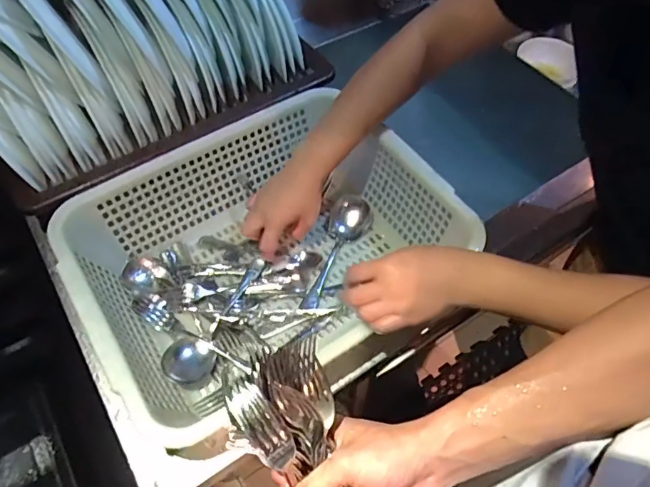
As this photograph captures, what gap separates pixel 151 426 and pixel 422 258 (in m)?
0.298

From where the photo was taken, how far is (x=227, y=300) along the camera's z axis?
0.632 metres

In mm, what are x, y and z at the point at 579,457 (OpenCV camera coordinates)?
(185, 156, 338)

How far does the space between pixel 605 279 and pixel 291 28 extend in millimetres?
540

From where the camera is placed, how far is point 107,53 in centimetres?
60.2

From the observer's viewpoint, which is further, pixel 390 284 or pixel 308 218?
pixel 308 218

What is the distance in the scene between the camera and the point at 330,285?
0.649 meters

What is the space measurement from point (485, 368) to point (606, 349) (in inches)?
44.49

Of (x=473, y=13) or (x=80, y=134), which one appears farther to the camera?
(x=80, y=134)

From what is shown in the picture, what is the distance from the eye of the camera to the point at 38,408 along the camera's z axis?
0.647 metres

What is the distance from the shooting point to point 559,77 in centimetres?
129.8

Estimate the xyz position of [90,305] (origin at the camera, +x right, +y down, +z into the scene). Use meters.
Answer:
(-0.247, 0.066, 0.503)

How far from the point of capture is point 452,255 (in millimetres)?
466

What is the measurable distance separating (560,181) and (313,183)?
41.5 centimetres

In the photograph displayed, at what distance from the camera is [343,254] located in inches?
26.56

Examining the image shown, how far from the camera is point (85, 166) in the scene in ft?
2.092

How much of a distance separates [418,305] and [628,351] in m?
0.176

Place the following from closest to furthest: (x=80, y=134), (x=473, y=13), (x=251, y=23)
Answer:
(x=473, y=13)
(x=80, y=134)
(x=251, y=23)

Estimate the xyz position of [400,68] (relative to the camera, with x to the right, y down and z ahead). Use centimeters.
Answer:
(9.3, -21.3, 58.2)

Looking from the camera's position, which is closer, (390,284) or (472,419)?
(472,419)

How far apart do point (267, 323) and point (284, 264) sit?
0.088 m

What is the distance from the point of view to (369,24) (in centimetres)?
99.3

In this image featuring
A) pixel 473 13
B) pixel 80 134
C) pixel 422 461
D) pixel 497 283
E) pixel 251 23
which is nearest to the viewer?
pixel 422 461
